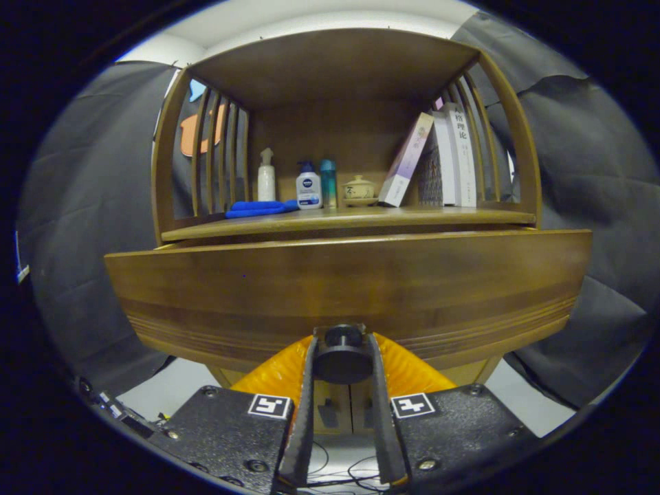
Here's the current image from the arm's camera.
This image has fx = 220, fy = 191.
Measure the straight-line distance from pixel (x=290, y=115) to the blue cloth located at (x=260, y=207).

34.1 centimeters.

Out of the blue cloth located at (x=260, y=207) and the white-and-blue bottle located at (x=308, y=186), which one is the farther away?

The white-and-blue bottle.

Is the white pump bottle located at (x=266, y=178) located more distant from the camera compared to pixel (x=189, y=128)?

No.

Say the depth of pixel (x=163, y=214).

25.8 centimeters.

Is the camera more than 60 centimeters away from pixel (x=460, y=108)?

No.

